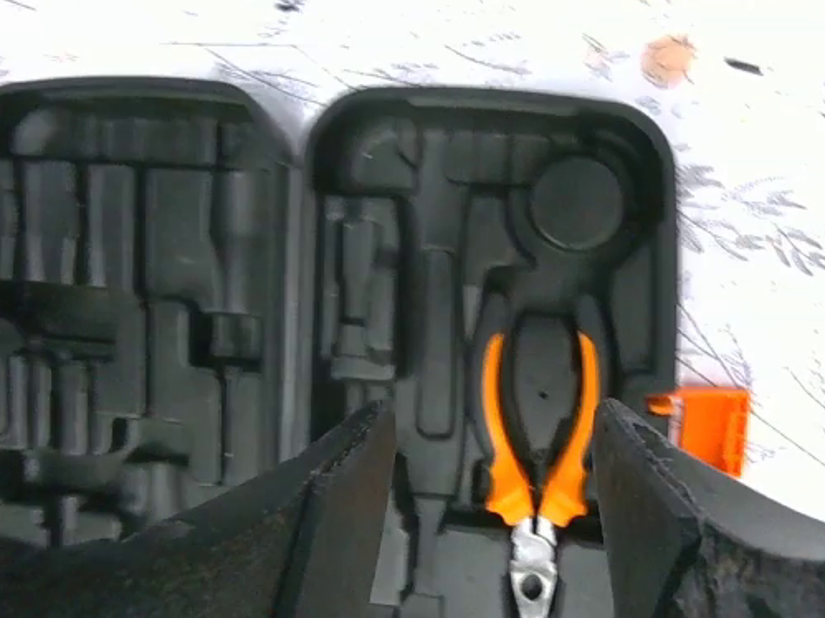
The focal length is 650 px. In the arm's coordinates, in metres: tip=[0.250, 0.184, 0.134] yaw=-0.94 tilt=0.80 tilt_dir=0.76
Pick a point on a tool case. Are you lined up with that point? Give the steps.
Tool case: at (212, 286)
Going straight down, the gripper lands at: (534, 358)
Gap right in the picture ~ -0.137 m
Gap up in the picture ~ 0.029 m
Picture right, in the arm's axes = (cos(yaw), sin(yaw)) = (cos(-0.94), sin(-0.94)) = (0.590, -0.808)
Picture up, in the arm's axes = (-sin(yaw), cos(yaw)) = (0.808, 0.590)
Move = gap right * picture right + gap up * picture up = -0.137 * (0.590, -0.808) + 0.029 * (0.808, 0.590) = (-0.057, 0.128) m
Target = tip + move = (0.250, 0.184) + (-0.057, 0.128) = (0.193, 0.312) m
Distance to move = sqrt((-0.057)**2 + 0.128**2) = 0.140 m
Lined up (within 0.02 m)? 0.140 >= 0.02, so no
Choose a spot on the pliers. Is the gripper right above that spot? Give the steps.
Pliers: at (534, 524)
Going straight down, the gripper lands at: (534, 358)
Gap right in the picture ~ 0.000 m
Gap up in the picture ~ -0.068 m
Picture right, in the arm's axes = (cos(yaw), sin(yaw)) = (cos(-0.94), sin(-0.94)) = (0.590, -0.808)
Picture up, in the arm's axes = (-sin(yaw), cos(yaw)) = (0.808, 0.590)
Move = gap right * picture right + gap up * picture up = 0.000 * (0.590, -0.808) + (-0.068) * (0.808, 0.590) = (-0.055, -0.040) m
Target = tip + move = (0.250, 0.184) + (-0.055, -0.040) = (0.195, 0.144) m
Distance to move = sqrt((-0.055)**2 + (-0.040)**2) = 0.068 m
Lined up (within 0.02 m)? 0.068 >= 0.02, so no
